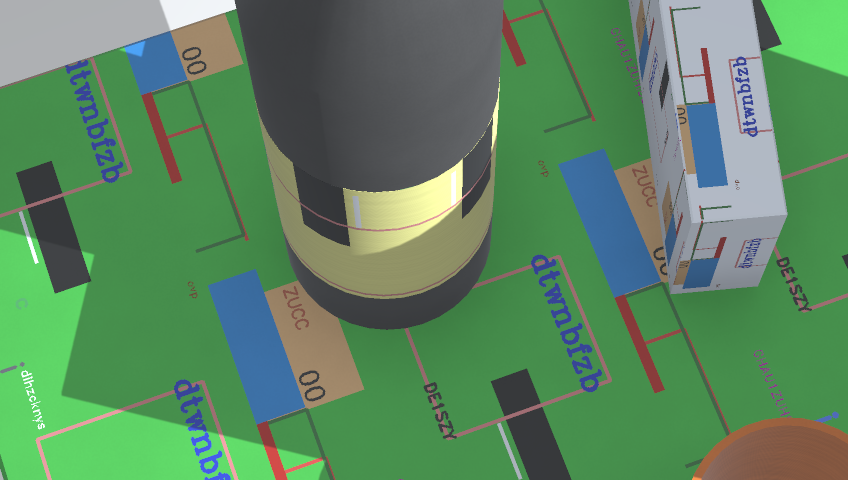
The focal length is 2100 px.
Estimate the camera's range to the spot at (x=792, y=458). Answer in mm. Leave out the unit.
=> 779
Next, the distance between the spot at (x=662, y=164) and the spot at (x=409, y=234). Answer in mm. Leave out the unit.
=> 143
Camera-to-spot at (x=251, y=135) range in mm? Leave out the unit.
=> 913
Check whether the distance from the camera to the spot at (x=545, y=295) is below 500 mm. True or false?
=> False.
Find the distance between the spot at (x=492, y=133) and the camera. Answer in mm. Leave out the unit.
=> 762
